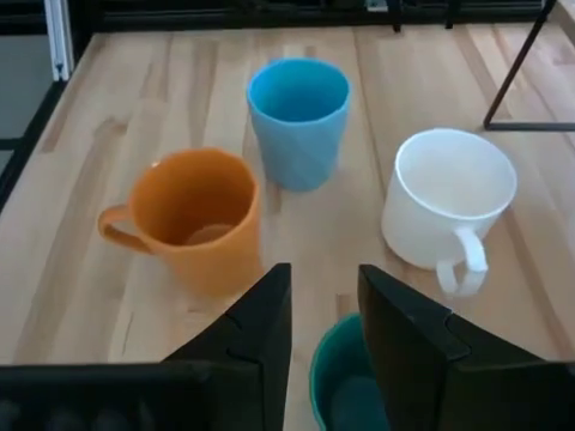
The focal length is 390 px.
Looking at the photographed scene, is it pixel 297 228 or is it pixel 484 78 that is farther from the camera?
pixel 484 78

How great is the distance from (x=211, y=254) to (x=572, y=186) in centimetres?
35.8

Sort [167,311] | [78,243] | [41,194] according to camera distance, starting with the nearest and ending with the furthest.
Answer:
[167,311], [78,243], [41,194]

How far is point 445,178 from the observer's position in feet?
1.039

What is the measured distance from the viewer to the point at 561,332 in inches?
11.59

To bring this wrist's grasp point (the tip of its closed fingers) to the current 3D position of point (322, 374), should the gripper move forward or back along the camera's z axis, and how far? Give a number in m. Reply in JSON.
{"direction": "forward", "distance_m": 0.106}

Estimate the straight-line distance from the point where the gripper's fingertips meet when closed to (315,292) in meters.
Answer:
0.217

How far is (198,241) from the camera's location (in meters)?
0.332

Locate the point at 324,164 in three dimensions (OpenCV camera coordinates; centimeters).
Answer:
(3.4, -4.7, 35.9)

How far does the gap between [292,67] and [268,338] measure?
1.061 feet

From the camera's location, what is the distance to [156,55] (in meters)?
0.519

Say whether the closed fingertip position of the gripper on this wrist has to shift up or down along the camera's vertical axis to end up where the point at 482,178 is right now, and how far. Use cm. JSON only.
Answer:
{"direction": "up", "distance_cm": 4.6}

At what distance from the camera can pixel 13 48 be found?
601mm

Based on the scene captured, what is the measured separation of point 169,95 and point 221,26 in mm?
152

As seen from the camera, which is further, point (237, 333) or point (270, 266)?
point (270, 266)

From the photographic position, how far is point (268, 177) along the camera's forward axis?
15.37 inches

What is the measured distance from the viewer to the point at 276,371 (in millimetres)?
66

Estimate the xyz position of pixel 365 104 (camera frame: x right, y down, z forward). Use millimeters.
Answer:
(92, -130, 451)

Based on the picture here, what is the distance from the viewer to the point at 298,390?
0.914 feet

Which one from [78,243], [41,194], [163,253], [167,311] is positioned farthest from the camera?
[41,194]

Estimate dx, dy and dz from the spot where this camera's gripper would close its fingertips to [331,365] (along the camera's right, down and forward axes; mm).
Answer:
(12, 69, 117)

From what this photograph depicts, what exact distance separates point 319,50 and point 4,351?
0.467 metres

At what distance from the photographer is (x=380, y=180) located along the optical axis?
1.268 ft

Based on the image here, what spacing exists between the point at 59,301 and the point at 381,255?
274 millimetres

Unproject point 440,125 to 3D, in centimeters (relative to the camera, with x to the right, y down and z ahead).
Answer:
(17.1, -10.1, 42.8)

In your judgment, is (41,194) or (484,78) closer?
(41,194)

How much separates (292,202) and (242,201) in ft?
0.284
